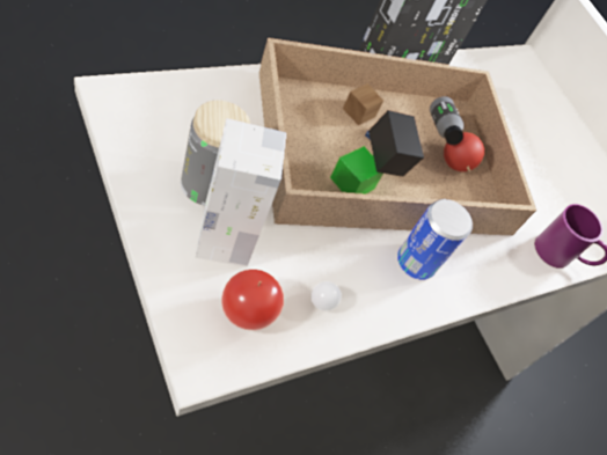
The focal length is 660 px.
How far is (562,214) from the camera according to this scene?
3.286ft

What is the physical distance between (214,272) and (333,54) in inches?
16.80

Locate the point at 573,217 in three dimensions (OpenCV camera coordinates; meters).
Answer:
(0.437, -0.017, 1.044)

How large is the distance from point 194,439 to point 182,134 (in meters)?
0.692

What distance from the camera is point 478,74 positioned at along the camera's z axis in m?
1.157

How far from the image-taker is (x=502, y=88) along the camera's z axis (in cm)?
126.9

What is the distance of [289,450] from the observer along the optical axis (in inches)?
55.93

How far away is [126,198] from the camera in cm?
91.8

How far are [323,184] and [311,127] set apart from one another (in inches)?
4.43

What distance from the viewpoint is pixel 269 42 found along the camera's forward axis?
105.1 cm

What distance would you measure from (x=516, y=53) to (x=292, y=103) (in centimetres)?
54.3

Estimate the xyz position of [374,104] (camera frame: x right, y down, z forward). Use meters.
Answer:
(0.116, -0.201, 1.081)

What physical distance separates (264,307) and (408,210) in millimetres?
281

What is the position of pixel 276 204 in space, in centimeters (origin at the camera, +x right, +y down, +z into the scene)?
(-3.8, -3.3, 95.0)

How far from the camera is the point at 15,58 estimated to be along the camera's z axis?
1.811 metres

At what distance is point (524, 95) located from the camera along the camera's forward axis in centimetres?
127.5

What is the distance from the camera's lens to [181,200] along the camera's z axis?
3.079 ft
